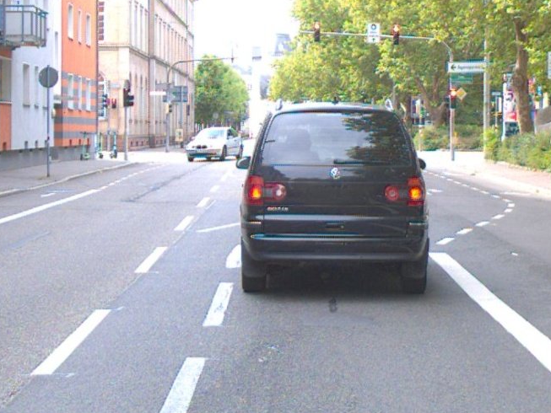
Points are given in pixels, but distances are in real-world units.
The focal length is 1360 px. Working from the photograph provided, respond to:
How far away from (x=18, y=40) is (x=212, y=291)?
30.2 metres

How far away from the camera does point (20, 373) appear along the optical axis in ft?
28.0

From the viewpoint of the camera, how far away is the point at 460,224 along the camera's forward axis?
71.5 feet

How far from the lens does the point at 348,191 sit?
1193cm

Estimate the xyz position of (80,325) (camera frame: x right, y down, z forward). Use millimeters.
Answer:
(-1500, 870, 10605)

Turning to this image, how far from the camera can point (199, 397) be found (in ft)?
25.5

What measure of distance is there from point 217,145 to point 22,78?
16.7 meters

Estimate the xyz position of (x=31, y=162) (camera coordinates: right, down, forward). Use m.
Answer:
(-8.53, -1.50, 48.04)

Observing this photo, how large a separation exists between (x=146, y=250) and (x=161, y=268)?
7.28 ft

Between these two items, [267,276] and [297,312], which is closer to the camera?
[297,312]

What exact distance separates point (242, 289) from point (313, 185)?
175cm

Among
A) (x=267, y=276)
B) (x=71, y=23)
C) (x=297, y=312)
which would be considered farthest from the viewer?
(x=71, y=23)

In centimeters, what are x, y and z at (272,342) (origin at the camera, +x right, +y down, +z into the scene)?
(-2, 93, 980)

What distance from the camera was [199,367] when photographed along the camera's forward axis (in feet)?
29.0

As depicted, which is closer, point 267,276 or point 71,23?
point 267,276

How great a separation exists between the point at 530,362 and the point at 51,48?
143 ft

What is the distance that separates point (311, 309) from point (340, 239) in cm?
72

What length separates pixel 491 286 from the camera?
44.1ft

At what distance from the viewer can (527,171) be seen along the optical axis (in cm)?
4410

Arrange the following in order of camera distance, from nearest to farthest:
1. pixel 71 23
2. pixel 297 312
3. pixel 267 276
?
pixel 297 312 → pixel 267 276 → pixel 71 23

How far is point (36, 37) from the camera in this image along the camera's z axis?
43.9m

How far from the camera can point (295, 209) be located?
12.0 m
